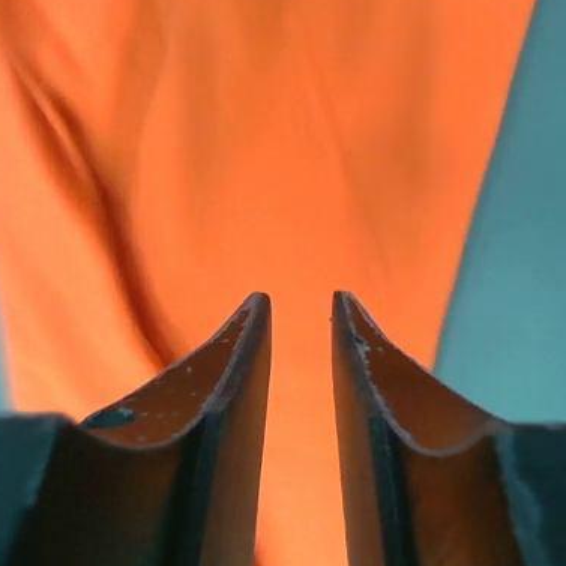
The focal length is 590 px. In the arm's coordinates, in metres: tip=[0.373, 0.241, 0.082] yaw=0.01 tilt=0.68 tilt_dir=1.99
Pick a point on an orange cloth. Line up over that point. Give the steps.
Orange cloth: at (233, 69)
Where the gripper would land: (357, 239)
Gap right in the image ≈ -0.043 m
Gap up in the image ≈ 0.057 m
Image right, in the arm's axes = (cos(yaw), sin(yaw)) = (cos(0.01), sin(0.01)) = (1.000, 0.010)
Image up, in the arm's axes = (-sin(yaw), cos(yaw)) = (-0.010, 1.000)
Move = gap right × image right + gap up × image up = -0.043 × (1.000, 0.010) + 0.057 × (-0.010, 1.000) = (-0.044, 0.057) m
Target = tip + move = (0.373, 0.241) + (-0.044, 0.057) = (0.329, 0.298) m
Distance to move = √((-0.044)² + 0.057²) = 0.072 m
Lined up already (within 0.02 m)? 0.072 ≥ 0.02, so no
